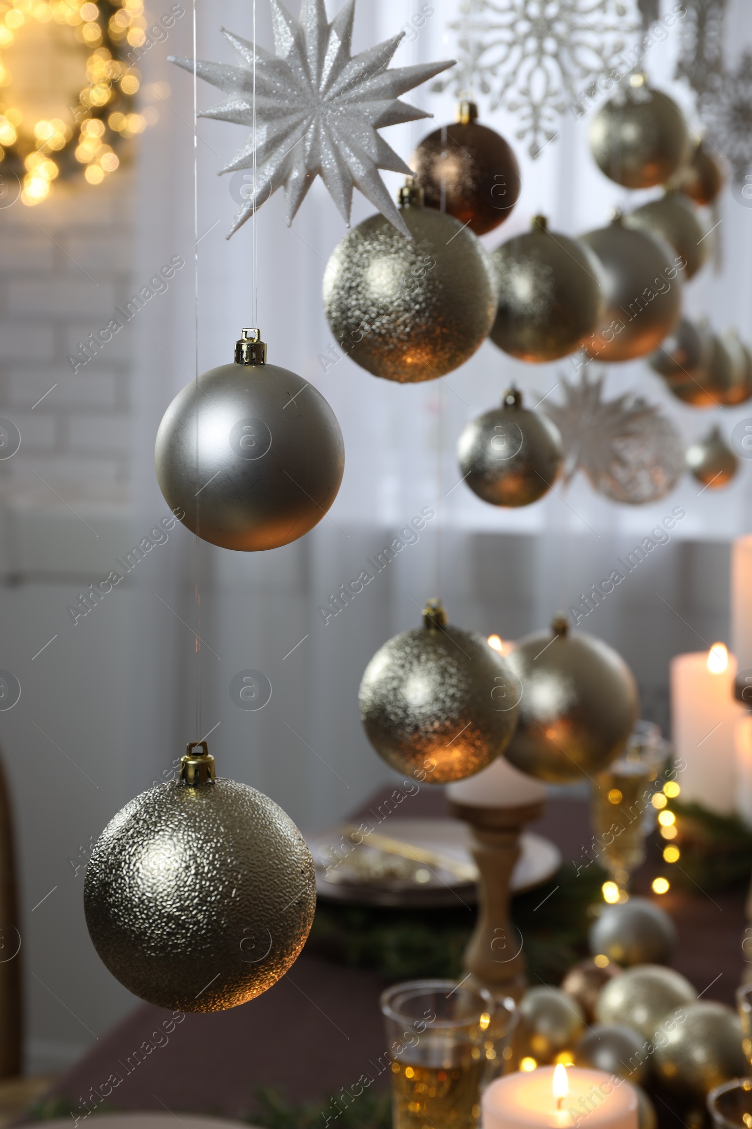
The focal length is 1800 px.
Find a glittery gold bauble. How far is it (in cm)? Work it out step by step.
Position in the image: (199, 895)
Opposite edges: (144, 997), (255, 789)
Size in the image = √((255 - 144)² + (997 - 789)²) = 236 px
True size ≈ 6.4 cm
Depth = focal length · true size / size in the image = 1800 · 6.4 / 236 = 48.8 cm
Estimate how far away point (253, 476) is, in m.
0.495
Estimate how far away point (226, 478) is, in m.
0.497
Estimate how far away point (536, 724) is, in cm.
69.5
